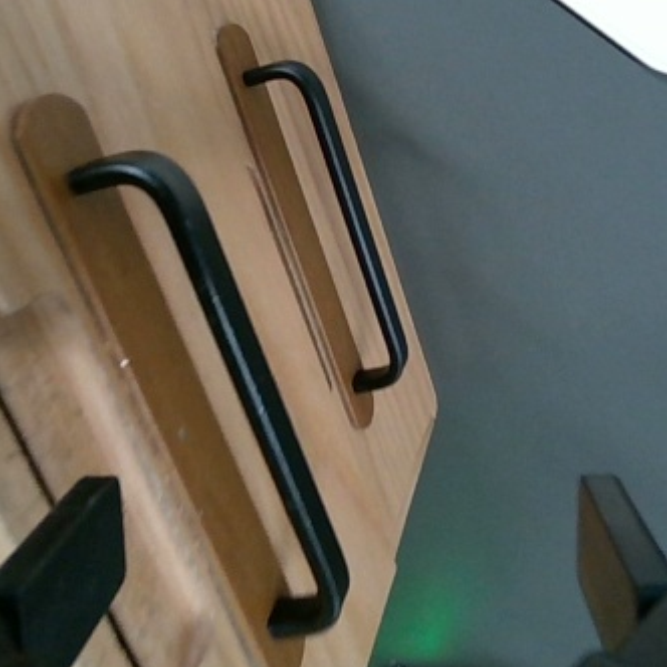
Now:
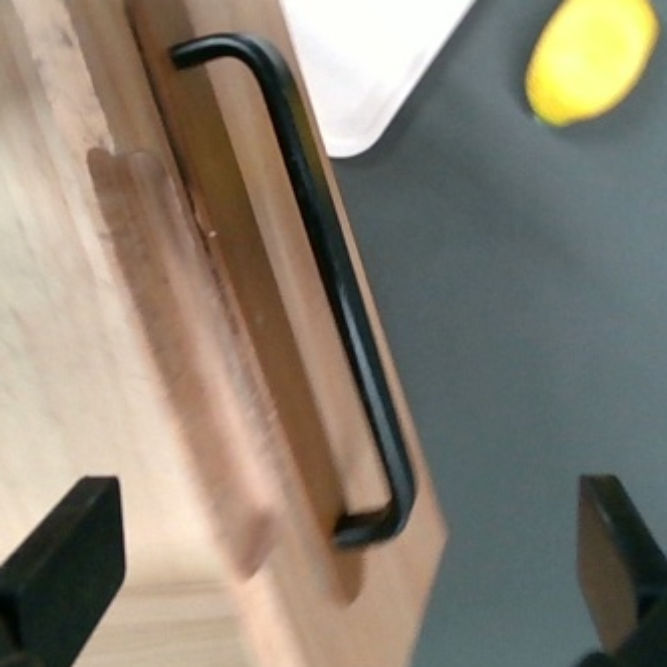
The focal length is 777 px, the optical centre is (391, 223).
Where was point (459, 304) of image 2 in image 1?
out of view
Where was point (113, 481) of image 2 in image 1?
on the gripper
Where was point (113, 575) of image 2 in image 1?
on the gripper
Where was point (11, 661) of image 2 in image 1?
on the gripper
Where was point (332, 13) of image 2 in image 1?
out of view
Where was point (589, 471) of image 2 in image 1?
out of view
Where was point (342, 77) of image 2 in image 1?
out of view
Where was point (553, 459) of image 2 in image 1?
out of view
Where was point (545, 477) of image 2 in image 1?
out of view
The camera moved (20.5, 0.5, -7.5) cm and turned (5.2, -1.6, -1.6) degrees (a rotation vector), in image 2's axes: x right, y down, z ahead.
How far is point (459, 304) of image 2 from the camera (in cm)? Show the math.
Same point in image 1: out of view, so can't triangulate
Estimated depth ≈ 51.0 cm
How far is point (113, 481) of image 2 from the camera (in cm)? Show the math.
Same point in image 1: it moves with the camera, so can't triangulate
Estimated depth ≈ 14.1 cm
